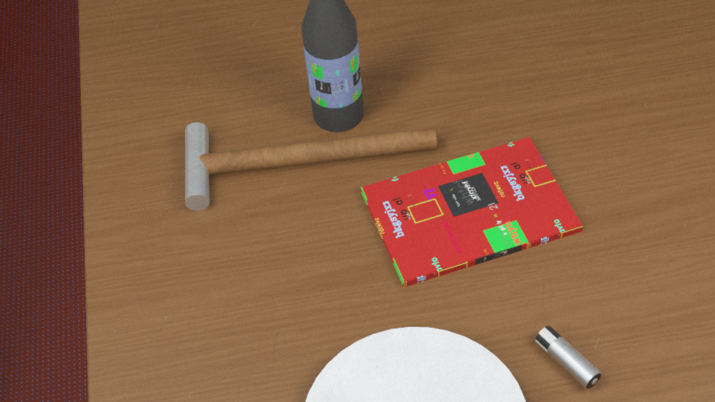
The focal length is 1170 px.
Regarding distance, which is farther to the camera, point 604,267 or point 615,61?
point 615,61

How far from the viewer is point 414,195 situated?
1279mm

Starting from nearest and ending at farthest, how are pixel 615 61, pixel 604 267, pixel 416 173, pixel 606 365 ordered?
pixel 606 365, pixel 604 267, pixel 416 173, pixel 615 61

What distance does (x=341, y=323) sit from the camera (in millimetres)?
1190

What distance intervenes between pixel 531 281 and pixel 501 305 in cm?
4.3

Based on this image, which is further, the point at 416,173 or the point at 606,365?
the point at 416,173

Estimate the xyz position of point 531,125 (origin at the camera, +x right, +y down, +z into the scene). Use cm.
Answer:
(20.0, -8.7, 134.7)

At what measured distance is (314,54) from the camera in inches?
50.13

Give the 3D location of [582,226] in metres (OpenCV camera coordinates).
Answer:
(0.237, 0.027, 1.239)

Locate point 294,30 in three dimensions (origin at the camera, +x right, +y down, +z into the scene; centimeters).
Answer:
(-7.9, -21.5, 147.7)

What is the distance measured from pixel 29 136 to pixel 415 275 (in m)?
1.287

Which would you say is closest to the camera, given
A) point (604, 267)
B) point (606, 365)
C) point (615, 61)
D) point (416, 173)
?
point (606, 365)

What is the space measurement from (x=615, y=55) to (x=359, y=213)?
0.385 m

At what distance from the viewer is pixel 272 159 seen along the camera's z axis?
131.2cm

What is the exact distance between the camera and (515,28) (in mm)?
1453

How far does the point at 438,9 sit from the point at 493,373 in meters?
0.548

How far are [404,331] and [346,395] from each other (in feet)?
0.282

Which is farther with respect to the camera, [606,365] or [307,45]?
[307,45]

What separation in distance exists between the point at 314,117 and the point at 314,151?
0.068 meters

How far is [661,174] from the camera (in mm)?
1288

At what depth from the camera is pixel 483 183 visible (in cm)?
128.4

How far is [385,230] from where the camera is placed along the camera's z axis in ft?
4.105

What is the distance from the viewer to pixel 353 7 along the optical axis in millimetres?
1498
